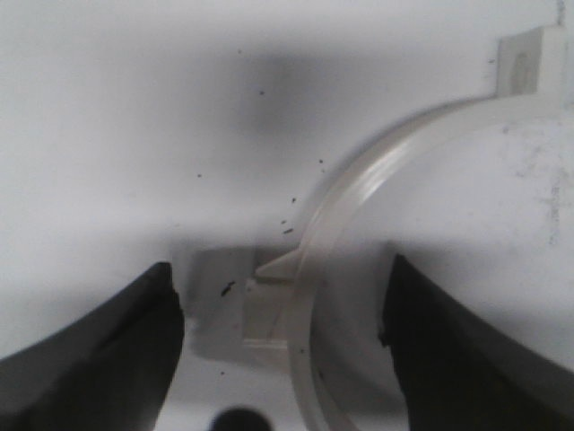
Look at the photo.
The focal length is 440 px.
(1) Is the spot at pixel (508, 59) less than 7.8 cm from the camera?
a: Yes
b: No
Solution: b: No
(2) Does the gap between the lens and the spot at pixel (213, 168) exceed 26 cm?
a: Yes
b: No
Solution: b: No
(3) If I'm looking through this camera, how far away is the spot at pixel (65, 215)?
a: 8.4 cm
b: 12.9 cm
Solution: b: 12.9 cm
(4) Distance from camera to the spot at pixel (474, 85): does it exceed 20 cm?
a: No
b: Yes
Solution: a: No
(5) How far does the spot at pixel (446, 144) lie from the point of view of this shot?
a: 12.7 cm
b: 21.8 cm
c: 37.6 cm
d: 7.4 cm
Solution: a: 12.7 cm
